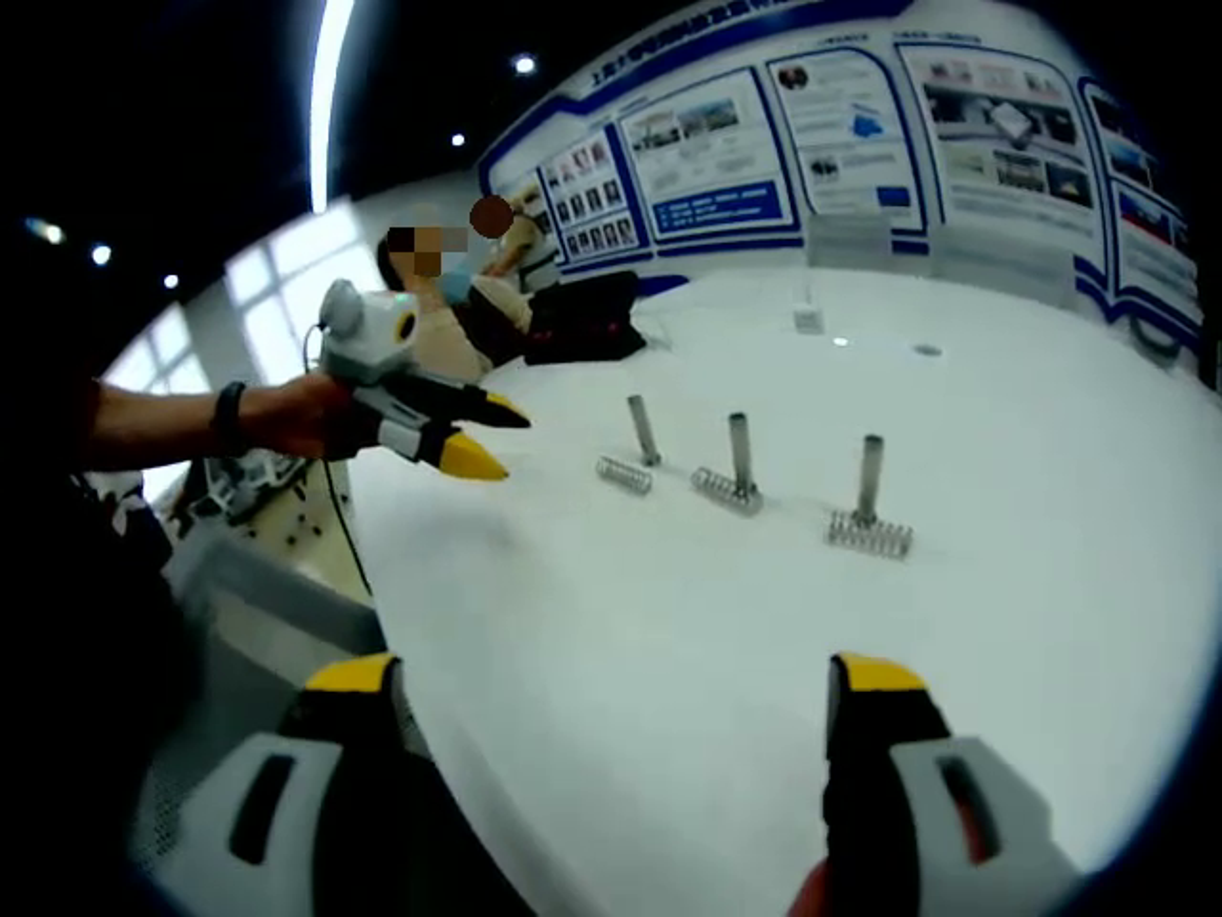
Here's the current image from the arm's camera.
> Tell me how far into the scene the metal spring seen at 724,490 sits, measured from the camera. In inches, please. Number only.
10.4
